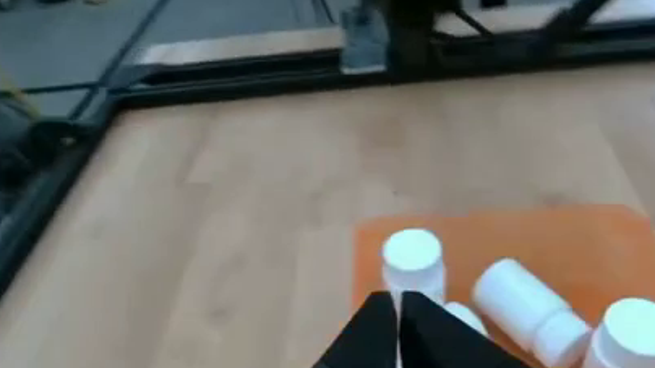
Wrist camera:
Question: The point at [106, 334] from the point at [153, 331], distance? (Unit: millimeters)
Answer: 38

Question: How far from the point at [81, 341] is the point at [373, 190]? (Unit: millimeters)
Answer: 269

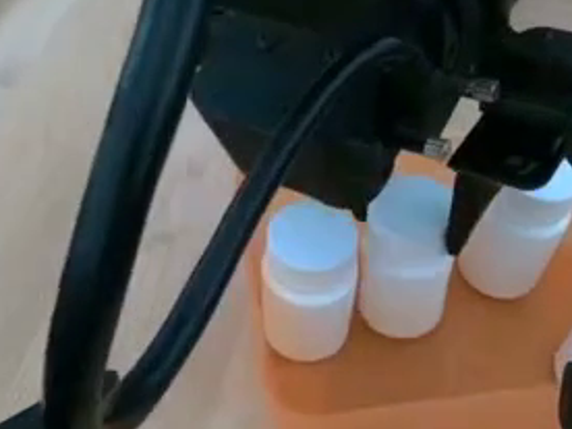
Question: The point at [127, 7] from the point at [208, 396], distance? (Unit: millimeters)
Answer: 308

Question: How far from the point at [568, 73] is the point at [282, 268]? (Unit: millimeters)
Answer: 119

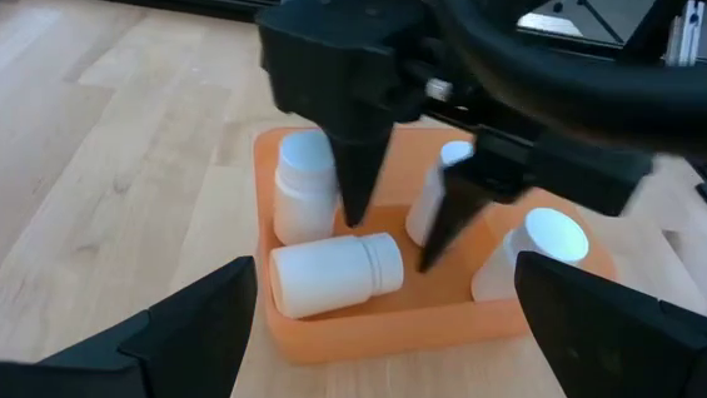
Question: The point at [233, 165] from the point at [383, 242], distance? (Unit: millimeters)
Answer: 139

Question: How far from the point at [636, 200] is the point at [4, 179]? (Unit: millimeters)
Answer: 497

